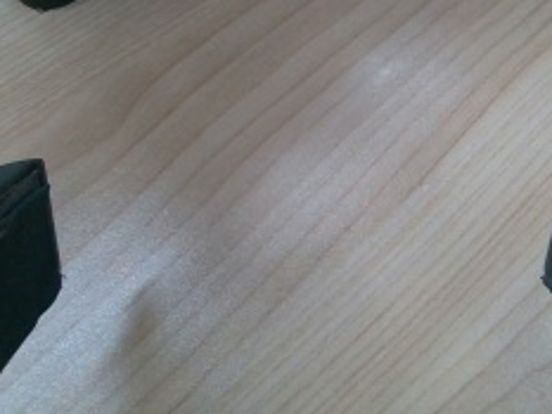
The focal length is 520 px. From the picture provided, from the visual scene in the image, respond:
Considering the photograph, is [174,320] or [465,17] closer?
[174,320]

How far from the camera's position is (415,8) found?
0.535 feet

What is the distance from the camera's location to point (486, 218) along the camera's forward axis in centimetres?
13.8

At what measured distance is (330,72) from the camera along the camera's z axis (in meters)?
0.153

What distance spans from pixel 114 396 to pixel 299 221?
61 mm

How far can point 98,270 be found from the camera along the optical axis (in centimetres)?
13.0

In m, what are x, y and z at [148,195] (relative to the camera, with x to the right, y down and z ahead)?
(-0.034, -0.003, 0.137)

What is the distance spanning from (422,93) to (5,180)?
116mm

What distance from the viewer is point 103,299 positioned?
127mm

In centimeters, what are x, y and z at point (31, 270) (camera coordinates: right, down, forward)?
(-4.1, 1.1, 8.7)

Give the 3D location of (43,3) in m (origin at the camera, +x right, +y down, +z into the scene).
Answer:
(-0.072, -0.063, 0.155)

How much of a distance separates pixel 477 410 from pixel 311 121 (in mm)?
85

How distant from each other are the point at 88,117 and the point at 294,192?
6.3cm

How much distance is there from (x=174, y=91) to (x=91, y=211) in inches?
1.66

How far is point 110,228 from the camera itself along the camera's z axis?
0.439ft

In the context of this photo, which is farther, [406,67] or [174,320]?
[406,67]

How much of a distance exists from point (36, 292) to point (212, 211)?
0.055 metres

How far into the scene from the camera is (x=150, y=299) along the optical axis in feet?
0.419

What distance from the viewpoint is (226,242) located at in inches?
5.26

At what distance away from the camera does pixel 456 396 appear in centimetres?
12.2
